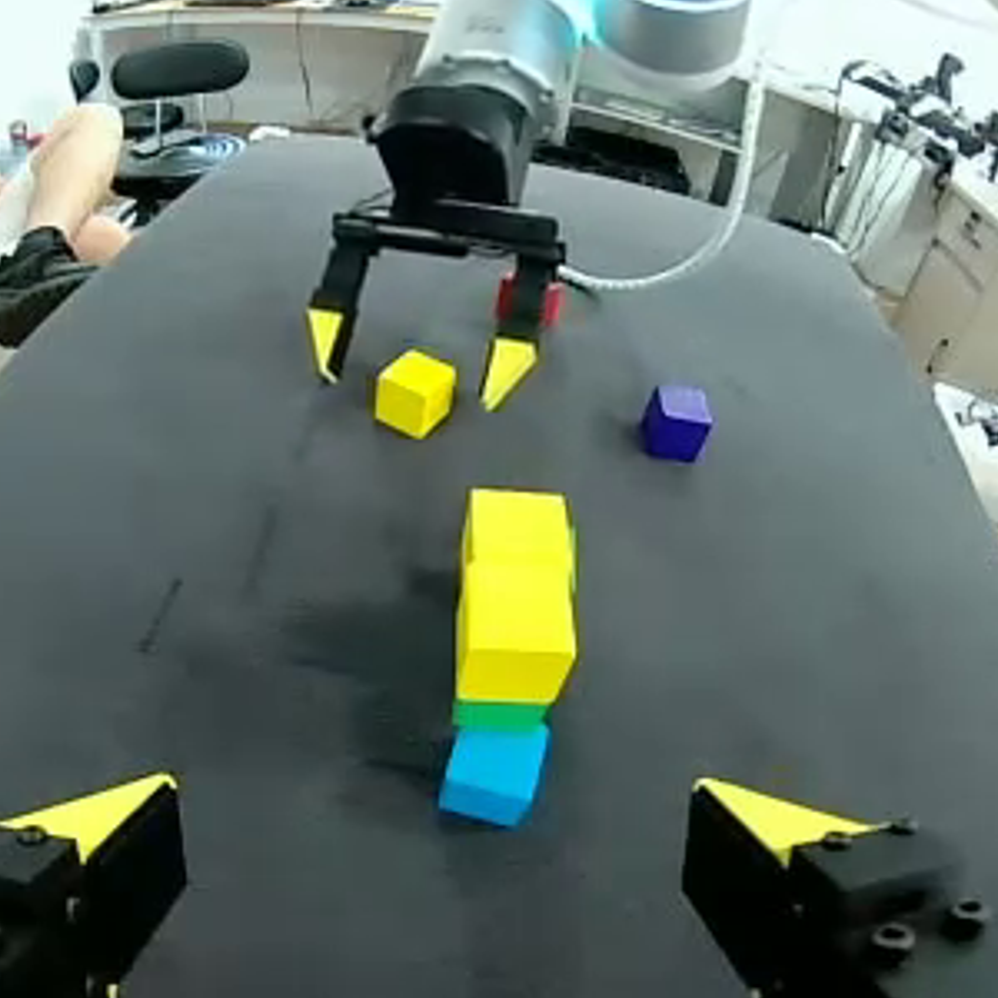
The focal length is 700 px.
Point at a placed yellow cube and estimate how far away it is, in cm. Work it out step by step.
Location: (513, 527)
Endpoints: (465, 522), (574, 540)
Apparent size = sqrt((574 - 465)**2 + (540 - 522)**2) = 110 px
Actual size ~ 3.5 cm
Depth = focal length * actual size / apparent size = 700 * 3.5 / 110 = 22.3 cm
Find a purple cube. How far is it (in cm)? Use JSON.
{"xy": [676, 420], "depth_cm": 36.5}
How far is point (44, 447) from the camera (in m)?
0.345
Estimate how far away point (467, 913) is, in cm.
22.0
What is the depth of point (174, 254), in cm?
49.4
